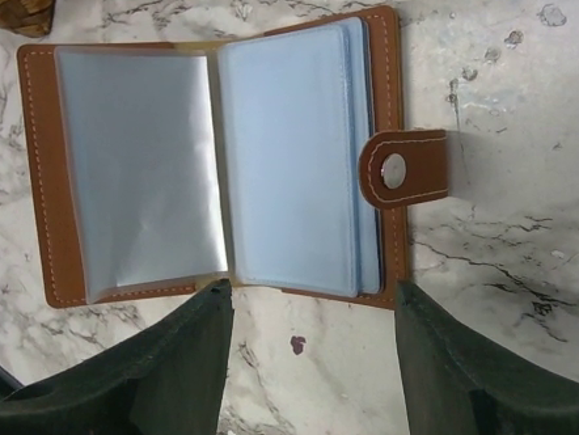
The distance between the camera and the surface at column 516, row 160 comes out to 15.0 cm.
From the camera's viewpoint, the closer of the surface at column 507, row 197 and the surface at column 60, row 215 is the surface at column 507, row 197.
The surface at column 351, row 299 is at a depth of 19.2 cm.
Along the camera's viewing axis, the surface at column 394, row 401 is 19.3 cm out.
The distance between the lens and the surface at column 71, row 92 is 20.0 cm.
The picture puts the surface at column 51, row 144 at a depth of 20.3 cm.
